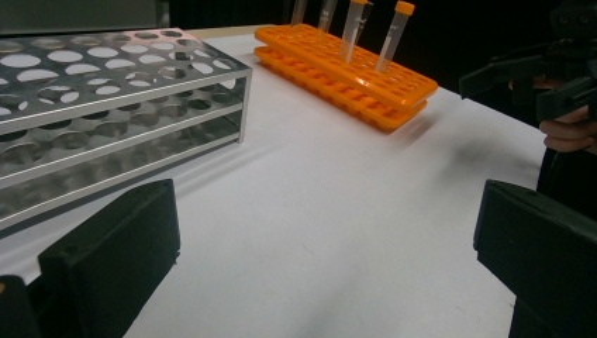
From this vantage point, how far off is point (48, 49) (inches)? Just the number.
7.9
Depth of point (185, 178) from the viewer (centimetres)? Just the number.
24.0
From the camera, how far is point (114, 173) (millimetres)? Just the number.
206
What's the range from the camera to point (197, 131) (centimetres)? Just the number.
25.8
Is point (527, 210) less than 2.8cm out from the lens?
no
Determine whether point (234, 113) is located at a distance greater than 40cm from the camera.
no
